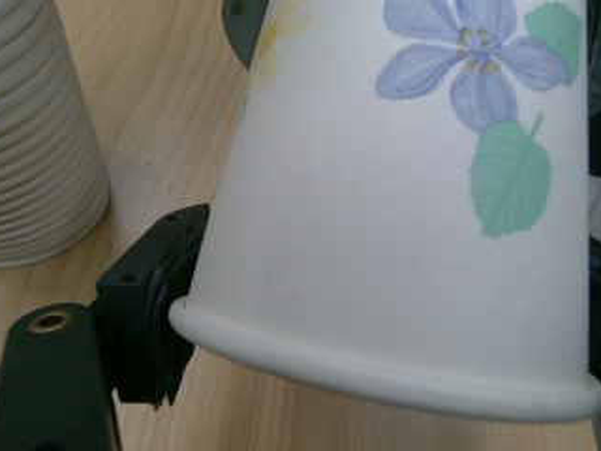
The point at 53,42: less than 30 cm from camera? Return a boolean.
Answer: true
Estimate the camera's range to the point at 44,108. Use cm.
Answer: approx. 12.0 cm
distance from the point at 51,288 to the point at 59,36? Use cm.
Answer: approx. 9.5 cm
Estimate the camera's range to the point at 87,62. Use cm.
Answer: approx. 22.5 cm
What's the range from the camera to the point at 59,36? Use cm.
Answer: approx. 11.8 cm
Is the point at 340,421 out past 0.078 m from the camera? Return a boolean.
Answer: true
